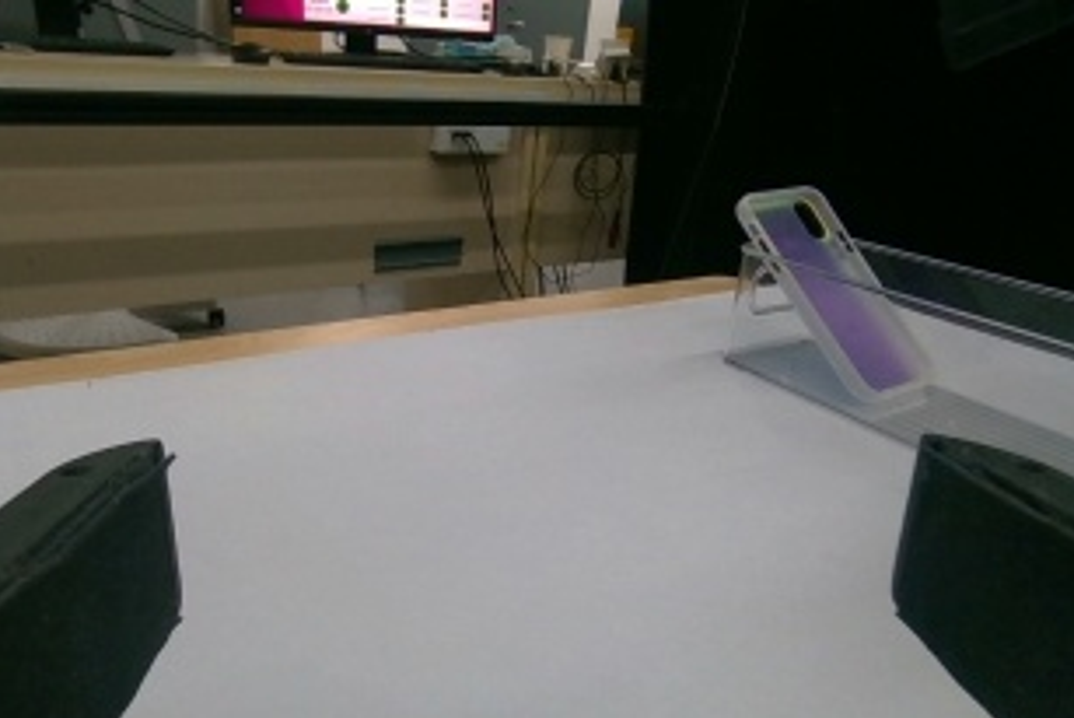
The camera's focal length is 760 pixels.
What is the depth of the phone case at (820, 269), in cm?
46.0
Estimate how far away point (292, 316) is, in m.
1.960
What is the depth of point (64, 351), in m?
1.741
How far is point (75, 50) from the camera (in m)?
1.382
